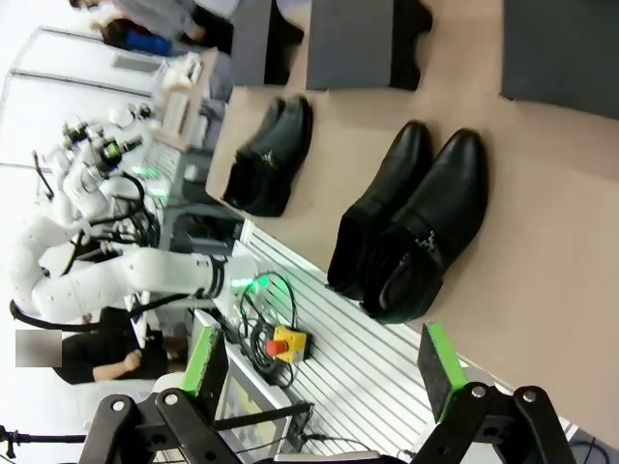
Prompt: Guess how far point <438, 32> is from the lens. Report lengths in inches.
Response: 18.8 inches

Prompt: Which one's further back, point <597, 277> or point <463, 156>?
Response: Point <463, 156>

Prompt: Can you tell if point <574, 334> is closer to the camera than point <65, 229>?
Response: Yes

